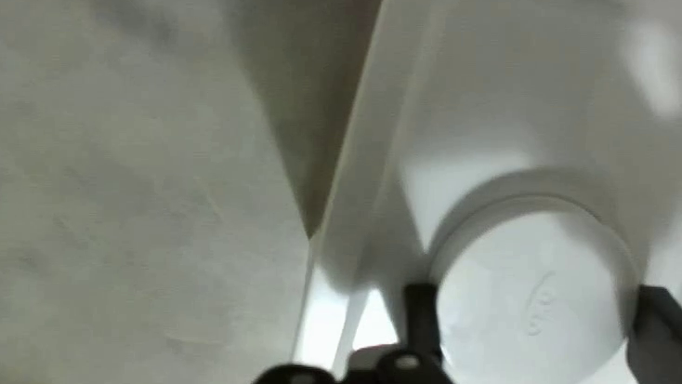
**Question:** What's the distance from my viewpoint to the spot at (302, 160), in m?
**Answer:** around 0.329 m

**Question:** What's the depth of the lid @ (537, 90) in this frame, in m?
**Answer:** around 0.151 m

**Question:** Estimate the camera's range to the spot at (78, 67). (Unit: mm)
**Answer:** around 319 mm

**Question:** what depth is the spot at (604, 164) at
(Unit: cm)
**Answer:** around 15.4 cm

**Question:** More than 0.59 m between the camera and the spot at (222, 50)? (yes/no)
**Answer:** no

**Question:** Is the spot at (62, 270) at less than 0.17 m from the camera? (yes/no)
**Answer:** no

